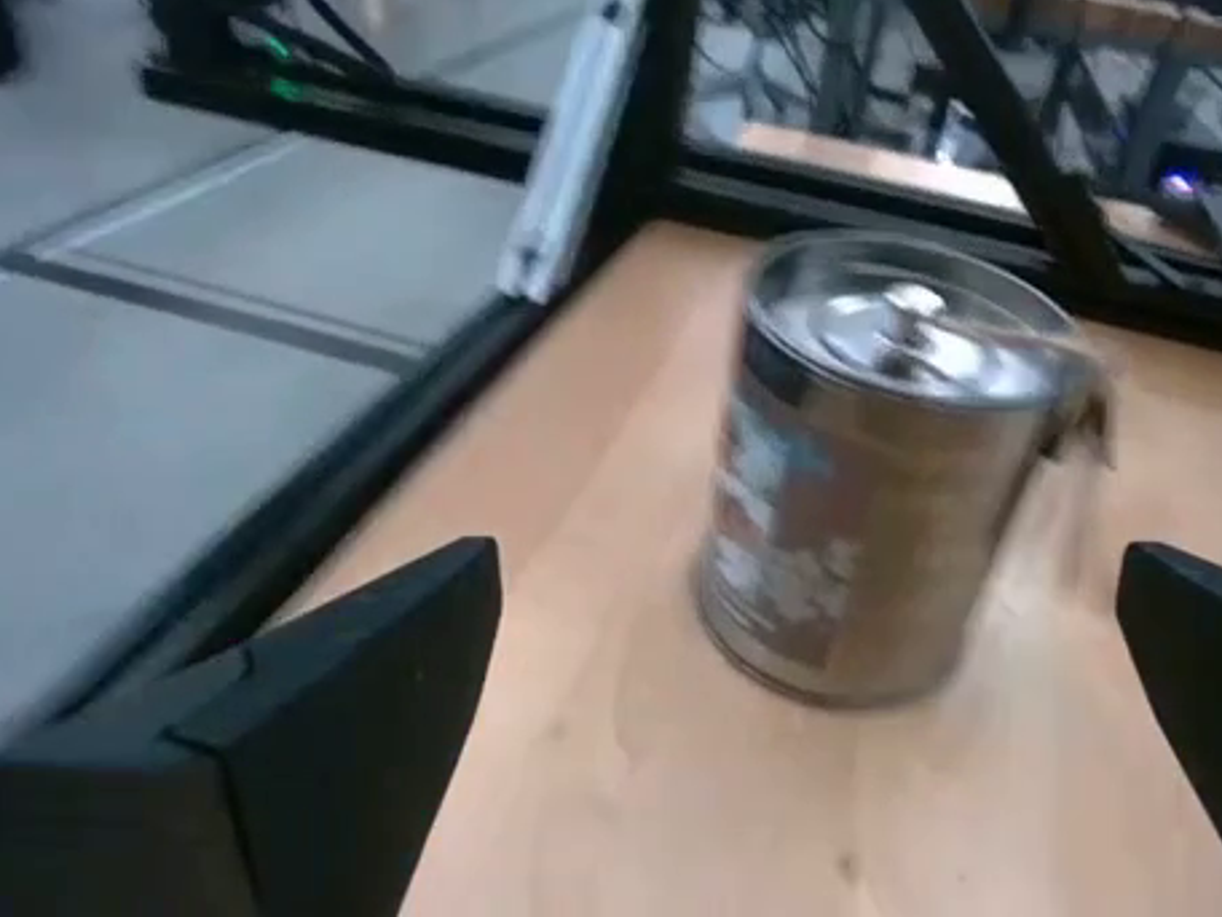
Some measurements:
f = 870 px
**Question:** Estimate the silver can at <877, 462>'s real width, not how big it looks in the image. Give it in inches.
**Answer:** 2.6 in

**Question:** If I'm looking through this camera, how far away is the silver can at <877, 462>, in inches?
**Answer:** 6.7 in

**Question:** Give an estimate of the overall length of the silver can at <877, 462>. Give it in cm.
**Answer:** 11.1 cm

